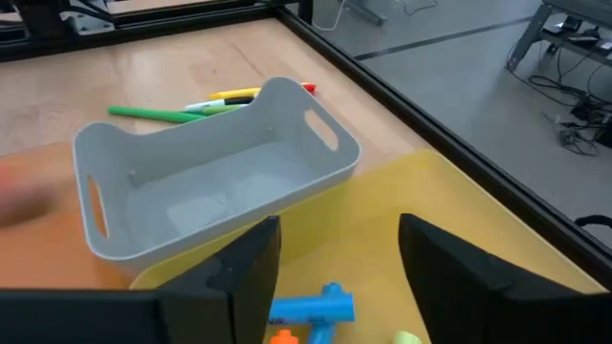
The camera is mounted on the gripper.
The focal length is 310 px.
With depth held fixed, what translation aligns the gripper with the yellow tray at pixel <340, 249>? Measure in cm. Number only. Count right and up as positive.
[1.8, -10.1]

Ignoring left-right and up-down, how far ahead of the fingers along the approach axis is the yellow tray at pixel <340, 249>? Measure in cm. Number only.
13.4

